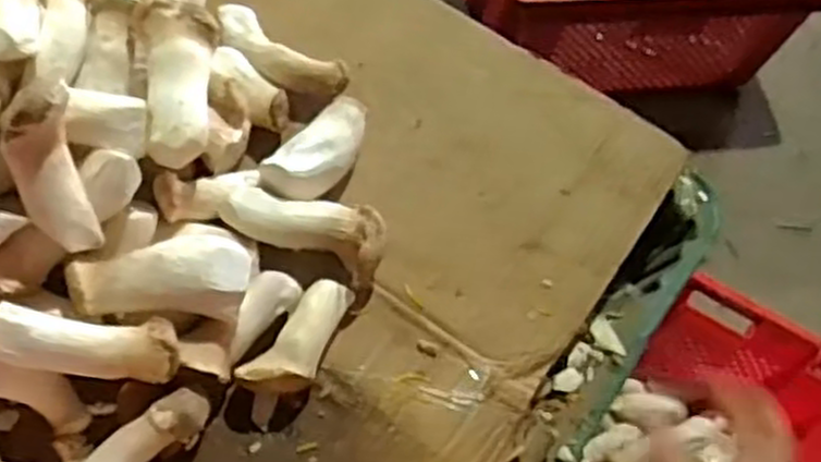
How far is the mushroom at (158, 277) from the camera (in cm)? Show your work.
Edges: (65, 271), (251, 278)
Physical size ≈ 11.7 cm
Size in pixels = √((251 - 65)² + (278 - 271)²) = 186 px
Focal length ≈ 860 px
Distance = focal length · physical size / size in pixels = 860 · 11.7 / 186 = 54.1 cm
